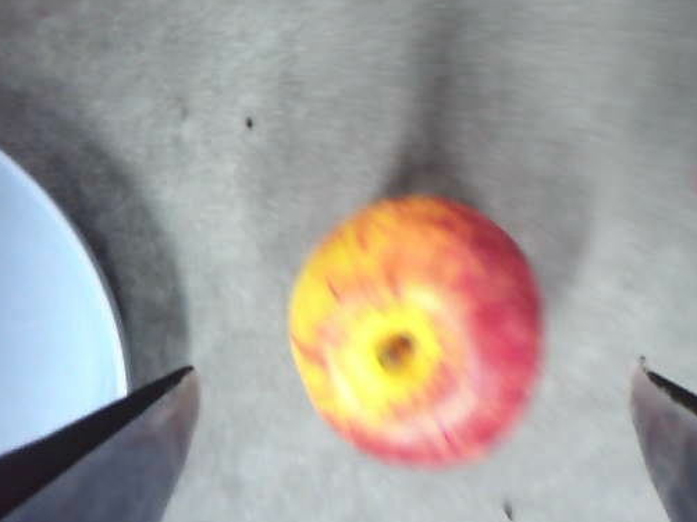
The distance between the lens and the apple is 15.9 centimetres.
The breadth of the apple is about 6.8 centimetres.
